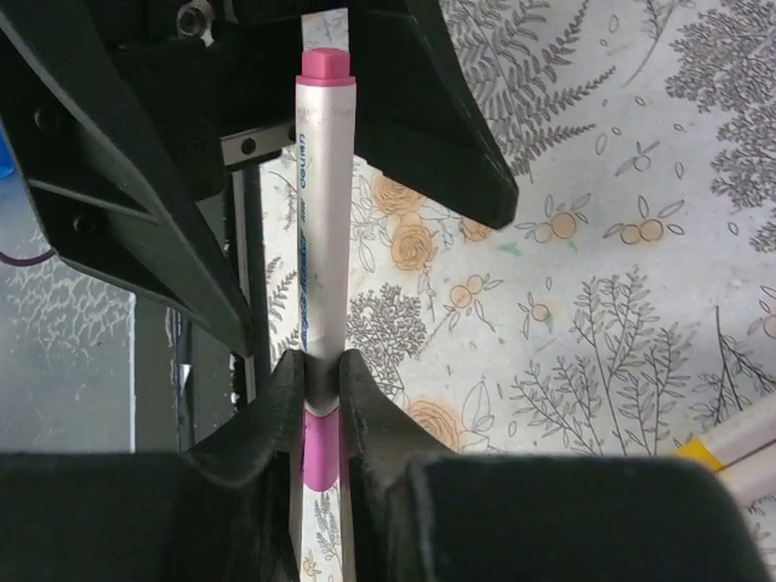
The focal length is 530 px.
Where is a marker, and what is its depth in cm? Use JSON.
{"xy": [326, 85], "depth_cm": 10.8}
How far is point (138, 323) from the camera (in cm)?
45.5
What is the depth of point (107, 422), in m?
0.463
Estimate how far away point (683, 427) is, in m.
0.210
